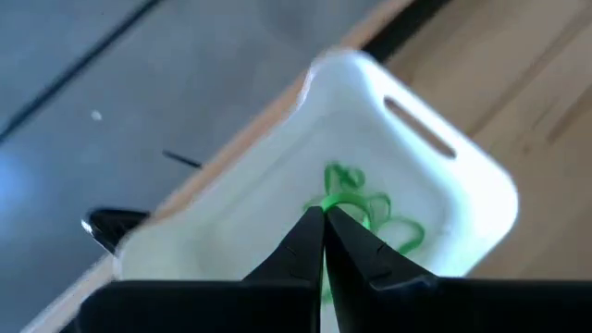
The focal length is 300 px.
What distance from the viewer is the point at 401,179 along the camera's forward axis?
9.13 inches

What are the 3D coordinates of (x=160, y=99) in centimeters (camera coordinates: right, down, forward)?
(-60.7, -30.7, 131.6)

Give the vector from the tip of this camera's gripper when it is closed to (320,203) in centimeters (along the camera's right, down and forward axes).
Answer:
(0.8, 0.9, 12.8)

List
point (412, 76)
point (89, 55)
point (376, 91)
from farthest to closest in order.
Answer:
point (89, 55) > point (412, 76) > point (376, 91)

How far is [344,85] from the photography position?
206 mm

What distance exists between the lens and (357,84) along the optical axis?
0.647 feet

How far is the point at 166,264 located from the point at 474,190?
199 millimetres

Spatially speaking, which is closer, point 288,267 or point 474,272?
point 288,267

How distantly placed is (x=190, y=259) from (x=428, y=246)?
0.579ft

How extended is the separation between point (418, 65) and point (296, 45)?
3.626 ft

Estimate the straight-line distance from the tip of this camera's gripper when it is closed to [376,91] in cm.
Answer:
10.8

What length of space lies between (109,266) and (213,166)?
0.117m

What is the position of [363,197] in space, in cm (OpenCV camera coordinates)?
(5.1, 2.2, 23.3)

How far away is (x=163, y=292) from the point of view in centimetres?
3.5

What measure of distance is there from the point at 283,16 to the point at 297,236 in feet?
4.616

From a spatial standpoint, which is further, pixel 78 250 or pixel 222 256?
pixel 78 250

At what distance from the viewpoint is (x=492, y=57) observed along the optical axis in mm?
247

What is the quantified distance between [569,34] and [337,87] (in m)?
0.203

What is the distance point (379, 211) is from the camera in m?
0.230

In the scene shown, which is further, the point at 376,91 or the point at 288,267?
the point at 376,91

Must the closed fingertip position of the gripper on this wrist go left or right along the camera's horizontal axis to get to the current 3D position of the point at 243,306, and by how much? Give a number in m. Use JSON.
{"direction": "left", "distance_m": 0.017}

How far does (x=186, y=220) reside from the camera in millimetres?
207

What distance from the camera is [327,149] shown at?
245 millimetres

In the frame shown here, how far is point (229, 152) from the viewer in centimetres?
23.6

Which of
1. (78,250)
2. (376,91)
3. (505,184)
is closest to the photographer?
(505,184)

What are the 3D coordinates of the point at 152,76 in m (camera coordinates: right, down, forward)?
(-0.659, -0.419, 1.346)

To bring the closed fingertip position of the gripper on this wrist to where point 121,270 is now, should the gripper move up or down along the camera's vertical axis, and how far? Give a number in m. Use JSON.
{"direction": "down", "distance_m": 0.039}
